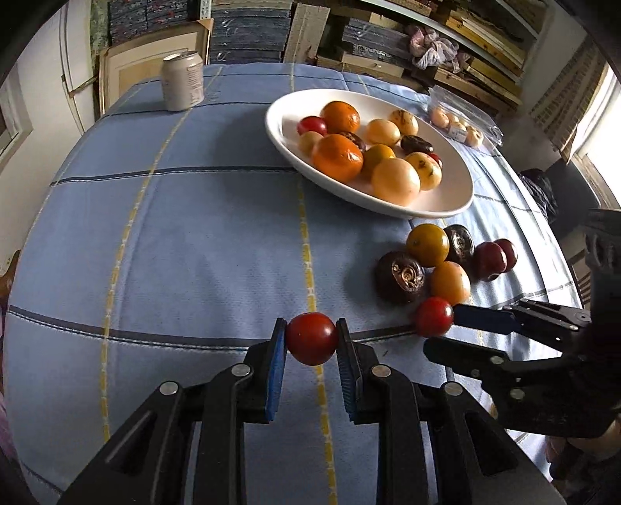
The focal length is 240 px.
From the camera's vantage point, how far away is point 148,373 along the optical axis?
0.12 metres

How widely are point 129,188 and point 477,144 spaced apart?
59.3 cm

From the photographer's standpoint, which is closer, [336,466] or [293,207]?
[336,466]

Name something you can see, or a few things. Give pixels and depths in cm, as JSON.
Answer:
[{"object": "drink can", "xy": [183, 82], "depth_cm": 23.3}, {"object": "red cherry tomato", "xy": [311, 339], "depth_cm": 10.4}]

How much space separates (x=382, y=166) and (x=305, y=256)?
0.10m

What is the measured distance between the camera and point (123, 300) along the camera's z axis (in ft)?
0.45

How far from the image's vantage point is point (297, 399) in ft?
0.42

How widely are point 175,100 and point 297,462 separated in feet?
1.39

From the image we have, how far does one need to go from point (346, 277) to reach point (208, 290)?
0.335 feet

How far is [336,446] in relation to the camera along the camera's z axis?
11.5 cm

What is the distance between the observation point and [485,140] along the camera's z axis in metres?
0.39

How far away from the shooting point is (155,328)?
0.437 ft

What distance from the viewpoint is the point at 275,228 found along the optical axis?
0.19 metres

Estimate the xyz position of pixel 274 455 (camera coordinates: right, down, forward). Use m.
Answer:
(-0.022, 0.123, 0.107)

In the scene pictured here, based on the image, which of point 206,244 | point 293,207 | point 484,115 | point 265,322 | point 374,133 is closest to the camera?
point 265,322

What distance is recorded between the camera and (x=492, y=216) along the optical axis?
0.894 feet

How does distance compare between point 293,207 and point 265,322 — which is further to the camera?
point 293,207

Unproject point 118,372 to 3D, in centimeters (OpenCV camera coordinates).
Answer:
(-13.3, 8.0, 10.9)
